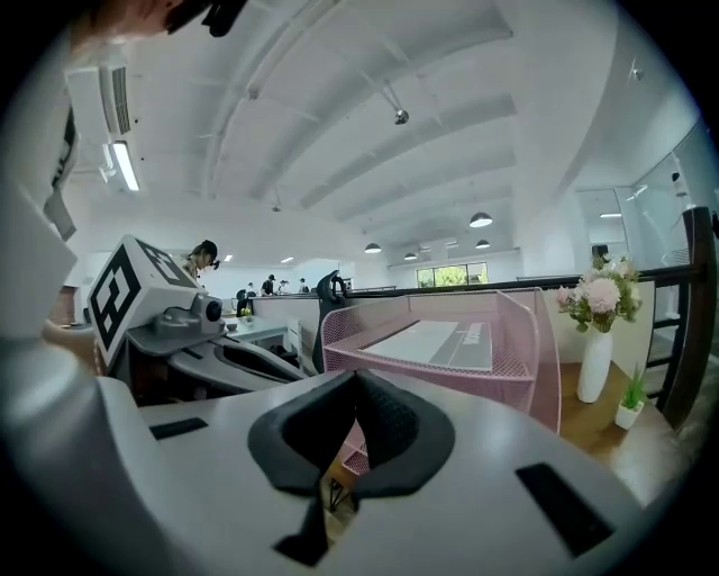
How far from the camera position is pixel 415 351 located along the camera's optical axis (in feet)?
0.57

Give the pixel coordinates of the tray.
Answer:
(540, 366)

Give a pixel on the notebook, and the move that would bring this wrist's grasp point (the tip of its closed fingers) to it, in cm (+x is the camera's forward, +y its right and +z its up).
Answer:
(439, 342), offset (8.6, 11.0, -1.9)

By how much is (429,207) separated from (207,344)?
533.3 centimetres

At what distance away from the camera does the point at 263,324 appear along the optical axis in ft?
4.93

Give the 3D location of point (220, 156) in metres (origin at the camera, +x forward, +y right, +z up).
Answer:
(2.048, -2.379, 2.229)

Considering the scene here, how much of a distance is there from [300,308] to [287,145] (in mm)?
2803

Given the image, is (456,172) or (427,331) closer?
(427,331)

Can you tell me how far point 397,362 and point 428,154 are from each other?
3.84 metres

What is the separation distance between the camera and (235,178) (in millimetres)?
2731

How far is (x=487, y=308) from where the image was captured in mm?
338

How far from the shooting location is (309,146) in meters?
2.39

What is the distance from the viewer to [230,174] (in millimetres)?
2590

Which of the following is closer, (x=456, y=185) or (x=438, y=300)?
(x=438, y=300)

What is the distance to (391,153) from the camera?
2.70 meters

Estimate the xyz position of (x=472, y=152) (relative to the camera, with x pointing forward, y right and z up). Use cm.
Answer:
(241.9, 224.0, 257.1)

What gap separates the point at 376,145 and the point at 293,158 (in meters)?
1.52

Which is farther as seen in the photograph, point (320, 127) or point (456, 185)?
point (456, 185)

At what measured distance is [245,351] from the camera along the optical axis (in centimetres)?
12.5
